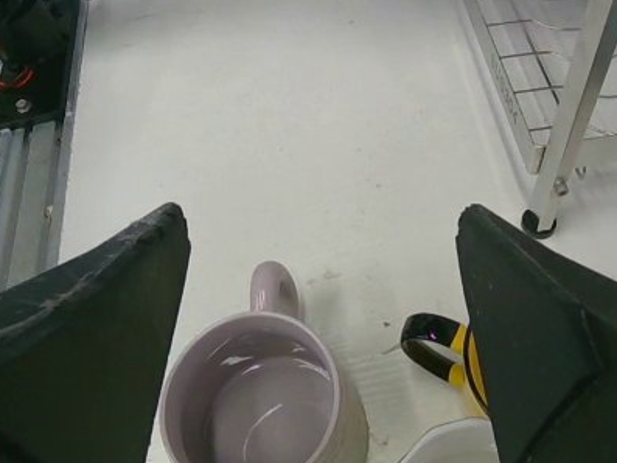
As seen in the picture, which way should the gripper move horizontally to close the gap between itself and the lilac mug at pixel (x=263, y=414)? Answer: Left.
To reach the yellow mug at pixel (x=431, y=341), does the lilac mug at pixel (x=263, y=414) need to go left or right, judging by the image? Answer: Right.
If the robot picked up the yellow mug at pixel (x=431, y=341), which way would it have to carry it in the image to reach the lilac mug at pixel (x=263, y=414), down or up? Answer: Down.
